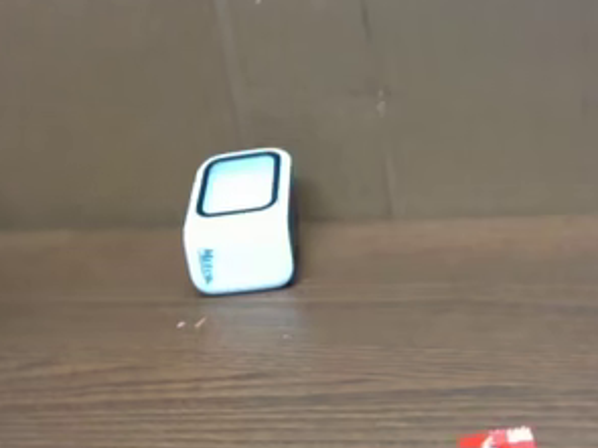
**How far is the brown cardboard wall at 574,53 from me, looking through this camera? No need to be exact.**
21 in

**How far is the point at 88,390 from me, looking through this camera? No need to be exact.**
18 in

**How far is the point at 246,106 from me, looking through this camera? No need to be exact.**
26 in

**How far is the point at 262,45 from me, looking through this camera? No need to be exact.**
24 in

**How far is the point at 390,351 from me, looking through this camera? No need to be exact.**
17 in

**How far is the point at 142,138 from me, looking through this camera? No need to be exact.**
28 in

